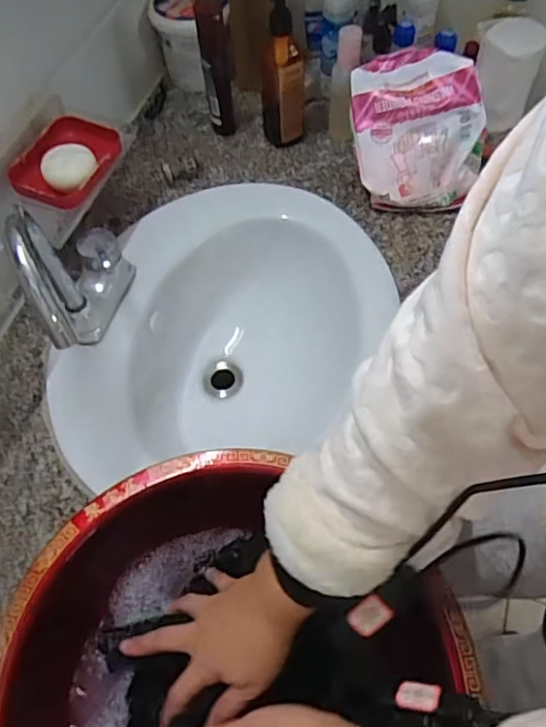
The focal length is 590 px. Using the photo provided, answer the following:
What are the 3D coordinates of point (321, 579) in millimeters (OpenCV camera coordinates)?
(31, 139, 384)

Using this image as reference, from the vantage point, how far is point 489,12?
2.975 ft

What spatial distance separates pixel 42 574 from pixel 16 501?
0.601 ft

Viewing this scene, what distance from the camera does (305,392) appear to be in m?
0.907

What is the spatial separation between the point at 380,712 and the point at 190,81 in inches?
38.73

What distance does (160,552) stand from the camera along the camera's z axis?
1.939 ft

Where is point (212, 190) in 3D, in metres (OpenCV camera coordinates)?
(-0.093, -0.269, 0.900)

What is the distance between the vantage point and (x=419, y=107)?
778mm

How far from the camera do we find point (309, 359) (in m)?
0.916

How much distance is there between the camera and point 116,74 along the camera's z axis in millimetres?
1038

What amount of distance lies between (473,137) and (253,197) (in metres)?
0.319

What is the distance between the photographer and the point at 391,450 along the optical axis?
0.323m

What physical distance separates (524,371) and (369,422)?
0.292 ft

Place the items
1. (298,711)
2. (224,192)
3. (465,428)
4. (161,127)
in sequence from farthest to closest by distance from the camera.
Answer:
(161,127)
(224,192)
(298,711)
(465,428)

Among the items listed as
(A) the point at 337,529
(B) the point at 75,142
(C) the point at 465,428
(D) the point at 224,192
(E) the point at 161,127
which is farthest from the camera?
(E) the point at 161,127

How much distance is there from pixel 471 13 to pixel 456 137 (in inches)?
11.04

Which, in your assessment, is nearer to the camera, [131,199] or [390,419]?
[390,419]

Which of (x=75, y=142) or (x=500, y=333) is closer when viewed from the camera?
(x=500, y=333)

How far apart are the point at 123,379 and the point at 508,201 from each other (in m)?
0.616

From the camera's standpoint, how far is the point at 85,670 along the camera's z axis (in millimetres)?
537

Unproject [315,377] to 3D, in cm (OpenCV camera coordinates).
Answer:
(6.6, 2.1, 91.3)

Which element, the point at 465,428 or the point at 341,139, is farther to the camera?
the point at 341,139

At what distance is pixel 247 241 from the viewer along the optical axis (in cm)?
85.9
